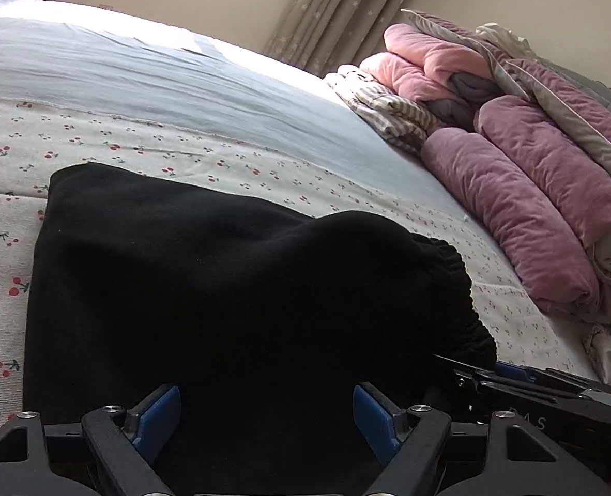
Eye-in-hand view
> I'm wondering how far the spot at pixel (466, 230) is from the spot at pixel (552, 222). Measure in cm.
My estimate is 18.6 centimeters.
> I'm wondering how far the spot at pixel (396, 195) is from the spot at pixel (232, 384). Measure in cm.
My estimate is 52.8 centimeters.
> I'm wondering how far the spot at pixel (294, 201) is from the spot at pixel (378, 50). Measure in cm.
My estimate is 223.7 centimeters.
